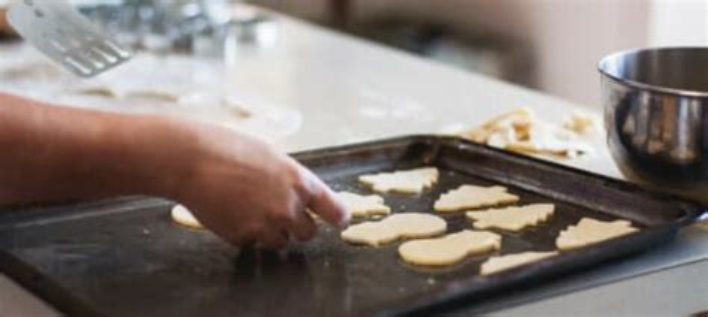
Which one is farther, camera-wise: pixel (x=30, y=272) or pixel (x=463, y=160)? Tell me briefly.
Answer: Pixel (x=463, y=160).
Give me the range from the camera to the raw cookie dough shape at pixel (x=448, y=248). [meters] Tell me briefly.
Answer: Estimated at 1.55m.
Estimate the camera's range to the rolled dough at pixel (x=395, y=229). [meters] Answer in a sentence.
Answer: It's about 1.61m away.
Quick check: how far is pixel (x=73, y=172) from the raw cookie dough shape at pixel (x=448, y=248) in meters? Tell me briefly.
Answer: Estimated: 0.28m.
